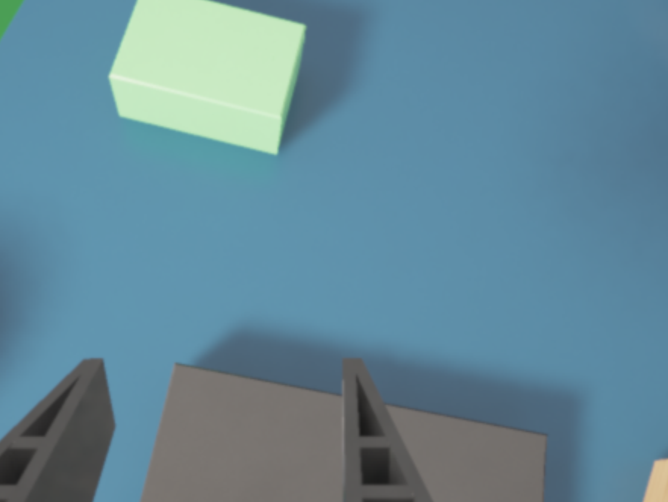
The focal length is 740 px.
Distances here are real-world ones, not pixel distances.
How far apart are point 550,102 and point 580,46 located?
0.115ft

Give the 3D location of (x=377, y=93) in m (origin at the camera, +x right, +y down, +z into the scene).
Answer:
(0.018, -0.066, 0.310)

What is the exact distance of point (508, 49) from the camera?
0.33 m

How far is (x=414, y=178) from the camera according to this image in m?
0.30

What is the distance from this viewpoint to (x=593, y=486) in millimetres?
268

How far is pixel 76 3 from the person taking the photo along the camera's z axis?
30.5 centimetres

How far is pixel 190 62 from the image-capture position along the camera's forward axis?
0.27 metres

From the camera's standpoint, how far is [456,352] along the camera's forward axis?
0.28 meters

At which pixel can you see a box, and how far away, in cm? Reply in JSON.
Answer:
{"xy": [208, 69], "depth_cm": 27.0}

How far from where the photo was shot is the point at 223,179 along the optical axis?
28.8 centimetres

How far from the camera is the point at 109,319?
265mm

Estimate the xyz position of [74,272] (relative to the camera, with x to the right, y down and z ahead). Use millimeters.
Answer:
(-94, 8, 268)
